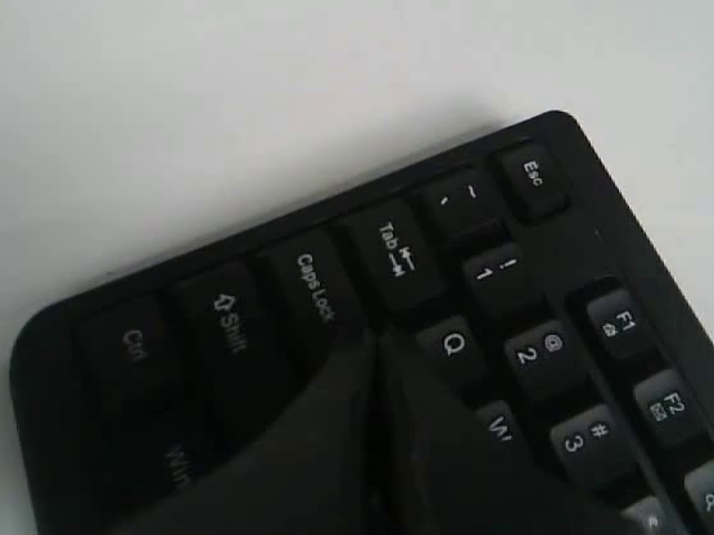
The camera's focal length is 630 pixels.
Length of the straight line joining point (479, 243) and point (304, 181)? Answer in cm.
About 4.9 cm, straight-line.

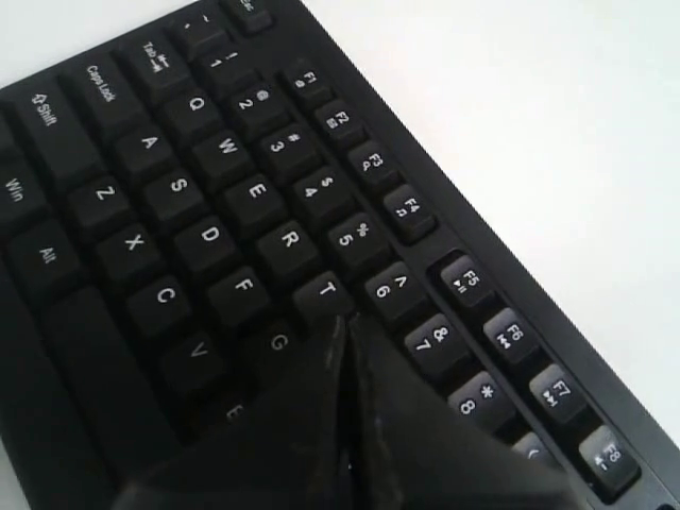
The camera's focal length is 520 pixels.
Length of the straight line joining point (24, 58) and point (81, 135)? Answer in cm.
About 5.9 cm, straight-line.

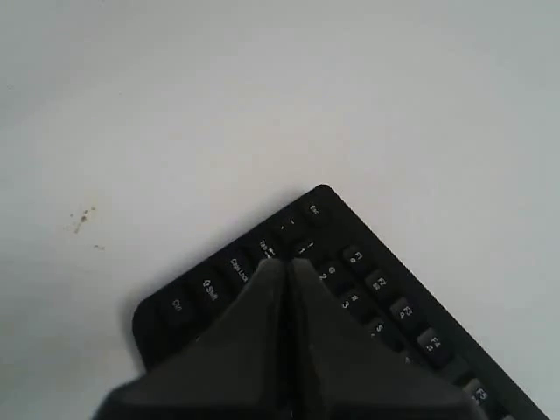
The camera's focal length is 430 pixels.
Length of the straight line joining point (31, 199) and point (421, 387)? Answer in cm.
About 30.3 cm, straight-line.

